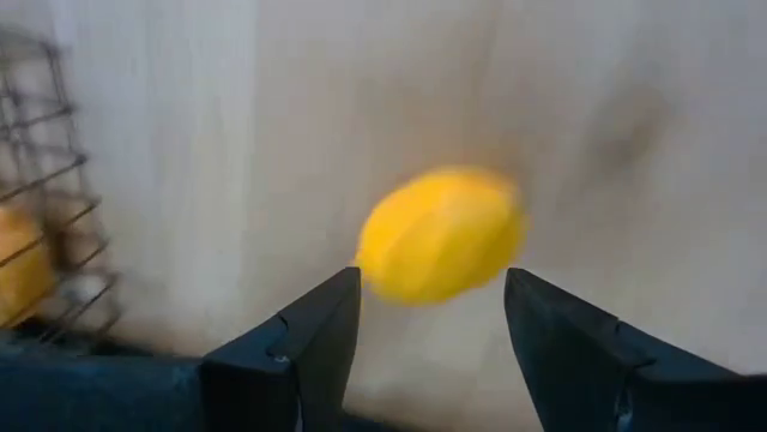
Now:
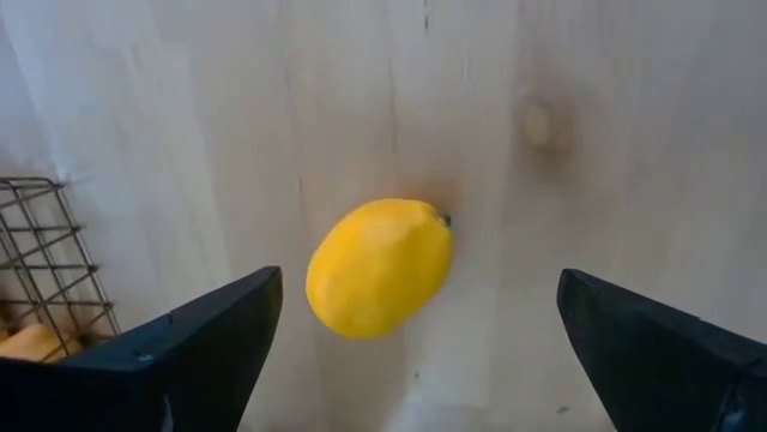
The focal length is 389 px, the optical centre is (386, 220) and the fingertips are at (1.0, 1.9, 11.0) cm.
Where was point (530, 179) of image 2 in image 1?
[597, 157]
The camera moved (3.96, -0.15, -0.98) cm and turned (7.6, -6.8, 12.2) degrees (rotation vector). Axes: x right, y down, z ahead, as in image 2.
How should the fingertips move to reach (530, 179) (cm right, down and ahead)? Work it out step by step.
Match in image 1: (597, 157)
Lens distortion: small
With the camera's turn undone = (597, 157) rotated by (-7.6, 6.8, -12.2) degrees = (641, 156)
Parallax in x = 641 − 530 = 111 px
Pixels from centre = 641 − 386 = 255 px
Depth = (focal length × move right − pixels from centre × move ahead) / parallax = (389 × 3.96 − 255 × (-0.98)) / 111 = (1540.44 − (-249.9)) / 111 = 1790.34 / 111 = 16.1 cm
Right of the camera = (x − centre x) × depth / focal length = (530 − 386) × 16.1 / 389 = 6.0 cm
Down from the camera = (y − centre y) × depth / focal length = (179 − 220) × 16.1 / 389 = -1.7 cm
Offset = (right, down, depth) − fingertips = (6.0, -1.7, 16.1) − (1.0, 1.9, 11.0) = (5.0, -3.6, 5.1) cm
Between the fingers? no
